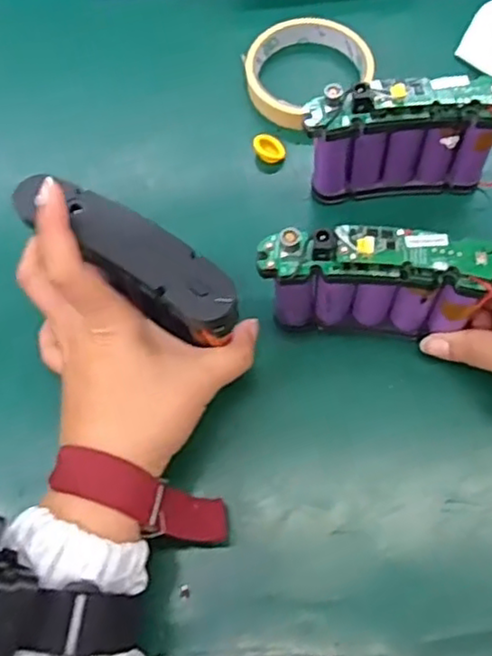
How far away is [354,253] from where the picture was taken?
307 millimetres

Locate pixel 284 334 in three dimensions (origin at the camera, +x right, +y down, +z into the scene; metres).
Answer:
(0.024, 0.002, 0.400)

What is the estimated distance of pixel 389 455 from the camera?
36.8cm

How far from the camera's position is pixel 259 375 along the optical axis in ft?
1.294

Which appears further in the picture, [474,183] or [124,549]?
[474,183]

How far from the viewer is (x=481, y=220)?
433 millimetres

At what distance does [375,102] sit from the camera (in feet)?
1.110

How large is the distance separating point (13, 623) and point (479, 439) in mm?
234

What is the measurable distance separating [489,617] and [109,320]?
0.763ft

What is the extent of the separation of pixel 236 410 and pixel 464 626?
0.155 m

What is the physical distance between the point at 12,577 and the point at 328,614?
0.153 meters

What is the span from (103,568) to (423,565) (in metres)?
0.159

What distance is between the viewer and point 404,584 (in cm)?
34.9

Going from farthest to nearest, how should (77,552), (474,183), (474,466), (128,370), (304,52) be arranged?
(304,52), (474,183), (474,466), (128,370), (77,552)

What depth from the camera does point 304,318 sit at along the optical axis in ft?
1.257

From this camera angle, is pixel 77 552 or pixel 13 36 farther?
pixel 13 36

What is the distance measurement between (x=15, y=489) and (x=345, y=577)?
17.6 cm

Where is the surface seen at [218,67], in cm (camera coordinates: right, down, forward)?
(-1.9, -18.7, 45.3)

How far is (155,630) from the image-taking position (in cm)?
34.3

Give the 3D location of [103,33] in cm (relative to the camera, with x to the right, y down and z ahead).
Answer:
(-10.5, -21.8, 47.1)

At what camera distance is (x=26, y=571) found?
0.947 feet

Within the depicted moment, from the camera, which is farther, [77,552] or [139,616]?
[139,616]

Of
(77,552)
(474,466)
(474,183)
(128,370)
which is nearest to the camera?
(77,552)
